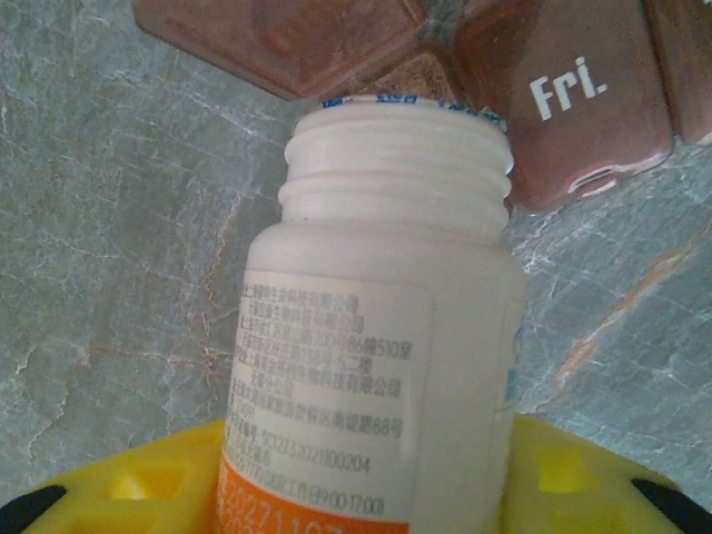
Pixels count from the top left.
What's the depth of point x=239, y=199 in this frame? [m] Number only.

0.120

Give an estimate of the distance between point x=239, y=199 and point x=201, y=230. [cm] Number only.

1.7

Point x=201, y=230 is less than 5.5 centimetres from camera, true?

No.

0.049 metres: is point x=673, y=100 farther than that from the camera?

Yes.

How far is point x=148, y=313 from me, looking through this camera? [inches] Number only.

5.9

